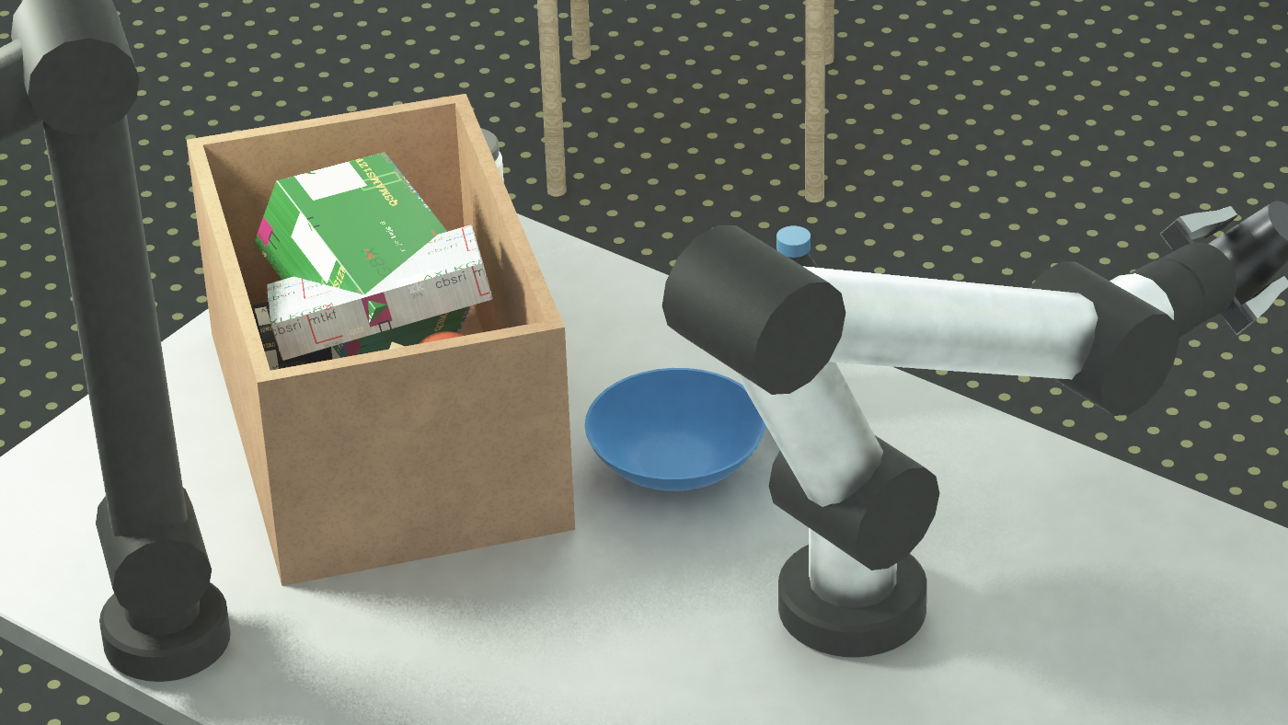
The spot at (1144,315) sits 2.75 m from the camera.
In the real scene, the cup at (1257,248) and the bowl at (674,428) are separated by 0.54 m, point to point.
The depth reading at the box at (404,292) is 2.87 m.
